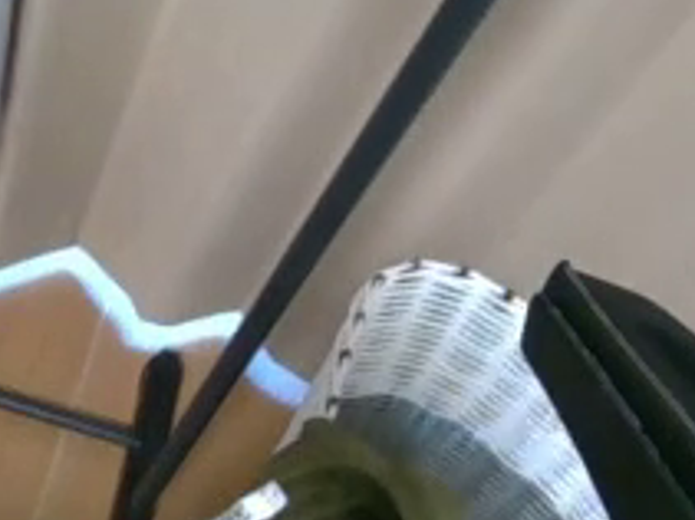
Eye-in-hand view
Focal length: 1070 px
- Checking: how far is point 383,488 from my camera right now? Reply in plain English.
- 572 mm from the camera.
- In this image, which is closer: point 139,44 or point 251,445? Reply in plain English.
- Closer: point 139,44
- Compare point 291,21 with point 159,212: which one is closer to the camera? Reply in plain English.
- point 291,21
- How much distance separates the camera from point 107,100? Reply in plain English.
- The depth is 970 mm.
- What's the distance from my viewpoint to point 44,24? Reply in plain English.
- 896 mm.
